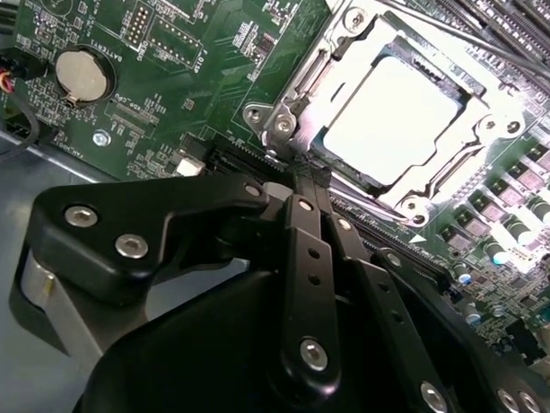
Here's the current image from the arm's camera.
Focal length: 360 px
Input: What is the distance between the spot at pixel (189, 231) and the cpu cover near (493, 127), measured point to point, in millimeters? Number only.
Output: 127
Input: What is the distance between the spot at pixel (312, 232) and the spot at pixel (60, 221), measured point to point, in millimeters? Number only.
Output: 64
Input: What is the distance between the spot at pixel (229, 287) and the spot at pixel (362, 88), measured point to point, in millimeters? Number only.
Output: 94
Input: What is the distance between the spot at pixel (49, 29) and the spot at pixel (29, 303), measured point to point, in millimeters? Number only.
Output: 113
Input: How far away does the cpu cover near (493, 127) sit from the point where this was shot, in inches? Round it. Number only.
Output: 6
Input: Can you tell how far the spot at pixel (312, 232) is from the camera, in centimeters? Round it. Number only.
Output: 10
